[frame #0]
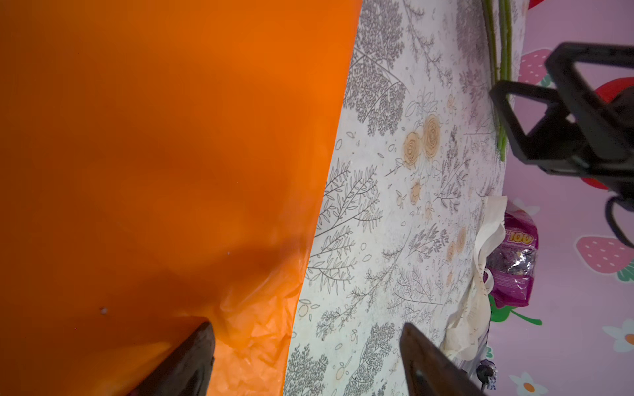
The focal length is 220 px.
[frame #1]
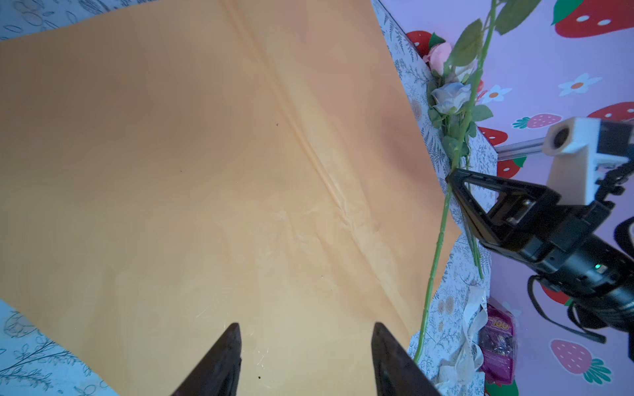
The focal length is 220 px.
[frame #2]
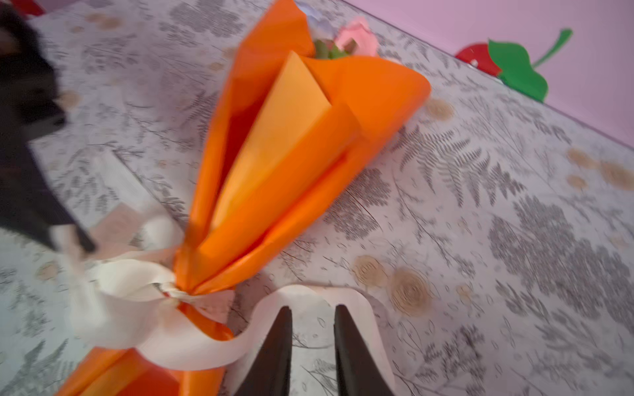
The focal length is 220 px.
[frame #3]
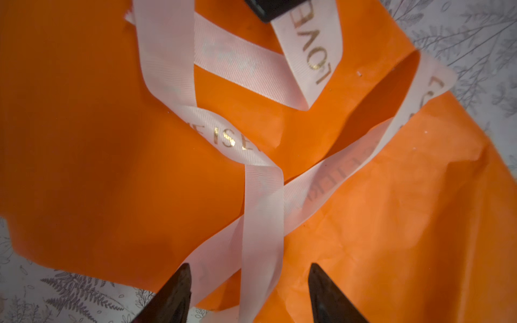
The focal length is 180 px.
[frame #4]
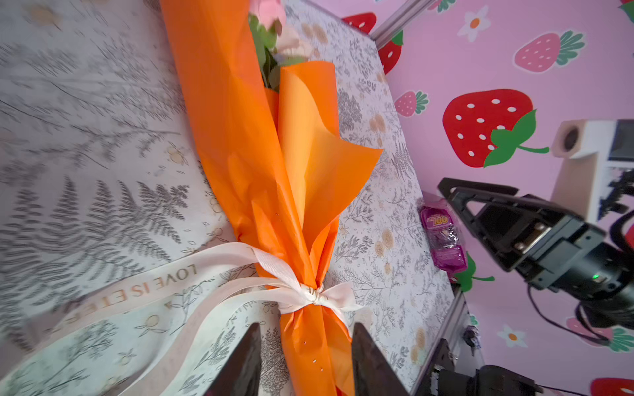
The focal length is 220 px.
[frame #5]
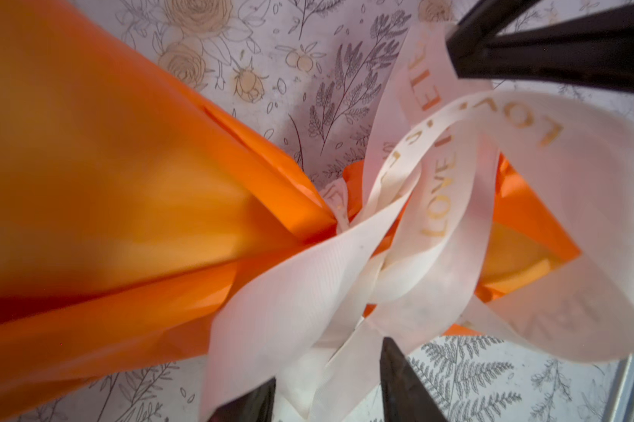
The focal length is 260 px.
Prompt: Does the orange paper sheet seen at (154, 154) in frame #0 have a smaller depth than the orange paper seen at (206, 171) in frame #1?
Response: Yes

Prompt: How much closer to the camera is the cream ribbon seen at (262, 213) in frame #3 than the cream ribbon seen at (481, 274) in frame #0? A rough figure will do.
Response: 262 mm

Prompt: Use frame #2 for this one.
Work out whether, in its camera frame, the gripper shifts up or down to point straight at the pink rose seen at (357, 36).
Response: Up

